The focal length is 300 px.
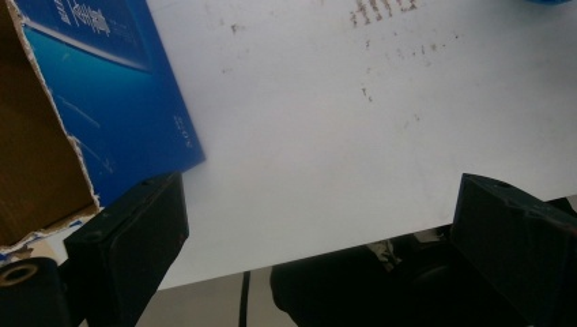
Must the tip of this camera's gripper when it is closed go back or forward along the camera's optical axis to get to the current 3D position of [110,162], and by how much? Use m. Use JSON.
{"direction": "forward", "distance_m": 0.068}

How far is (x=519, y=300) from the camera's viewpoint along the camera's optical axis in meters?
0.070

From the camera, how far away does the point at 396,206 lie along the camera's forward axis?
321mm

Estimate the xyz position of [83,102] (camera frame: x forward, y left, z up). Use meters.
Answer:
(0.174, 0.122, 0.036)

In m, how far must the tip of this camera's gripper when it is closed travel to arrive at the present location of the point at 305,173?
0.207

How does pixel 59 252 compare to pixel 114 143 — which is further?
pixel 59 252

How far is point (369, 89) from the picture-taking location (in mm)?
297

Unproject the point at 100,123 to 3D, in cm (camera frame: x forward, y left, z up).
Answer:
(18.3, 11.8, 2.5)

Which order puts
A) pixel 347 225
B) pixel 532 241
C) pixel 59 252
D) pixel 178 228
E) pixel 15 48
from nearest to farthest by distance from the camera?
pixel 532 241
pixel 178 228
pixel 15 48
pixel 347 225
pixel 59 252

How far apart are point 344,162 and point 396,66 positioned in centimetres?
10.9

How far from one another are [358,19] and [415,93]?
0.092 m

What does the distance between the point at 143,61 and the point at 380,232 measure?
289mm

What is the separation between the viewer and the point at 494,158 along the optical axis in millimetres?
303

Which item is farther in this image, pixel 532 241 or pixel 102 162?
pixel 102 162

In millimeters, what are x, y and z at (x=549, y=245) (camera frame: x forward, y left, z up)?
(61, -54, -17)

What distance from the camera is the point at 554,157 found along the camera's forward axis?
298 millimetres

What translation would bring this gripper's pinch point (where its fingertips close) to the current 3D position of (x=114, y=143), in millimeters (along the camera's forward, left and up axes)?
(76, 122, 20)

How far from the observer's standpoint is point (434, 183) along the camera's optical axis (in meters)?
0.312

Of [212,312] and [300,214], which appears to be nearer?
[300,214]

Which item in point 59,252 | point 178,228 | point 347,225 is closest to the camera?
point 178,228

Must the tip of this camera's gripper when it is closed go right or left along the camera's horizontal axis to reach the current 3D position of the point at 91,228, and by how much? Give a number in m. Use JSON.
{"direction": "left", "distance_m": 0.054}

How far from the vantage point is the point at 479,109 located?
294 mm

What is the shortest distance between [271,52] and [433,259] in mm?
497

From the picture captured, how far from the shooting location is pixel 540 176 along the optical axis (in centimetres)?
30.3

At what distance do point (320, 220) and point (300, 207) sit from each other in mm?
27

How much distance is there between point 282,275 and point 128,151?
31.6 centimetres

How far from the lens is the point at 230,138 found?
0.318 metres
